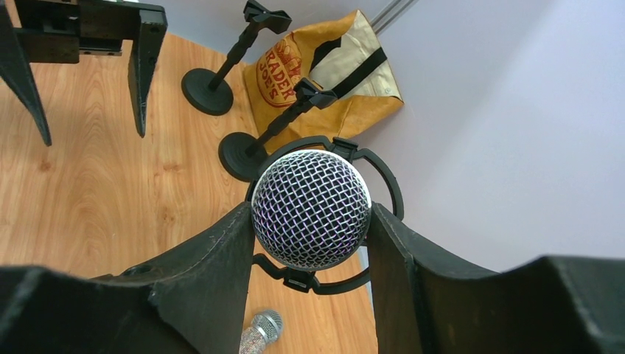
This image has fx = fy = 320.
camera distance: point <461, 270> less than point <587, 173>? Reply YES or NO.
YES
So how far away from us is point <115, 61> in this picture? Round it.
The camera is 0.55 m from point <115, 61>.
Checking: how far is point <587, 173> from point <115, 61>? Round it.
Around 0.80 m, point to point.
What's the distance to point <171, 215> from the camera position? Round it.
I'd say 0.50 m.
